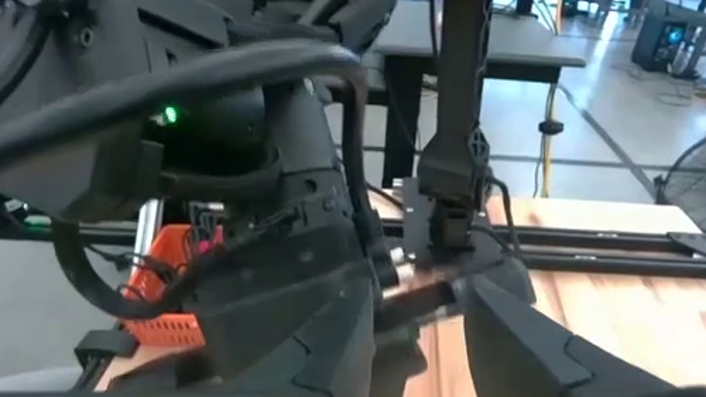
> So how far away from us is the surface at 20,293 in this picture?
1710 mm
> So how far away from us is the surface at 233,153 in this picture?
169 mm
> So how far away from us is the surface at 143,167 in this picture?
139 mm
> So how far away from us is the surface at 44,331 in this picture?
1553 mm
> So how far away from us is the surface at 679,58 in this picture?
4136 mm
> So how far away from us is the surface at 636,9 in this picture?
4717 mm
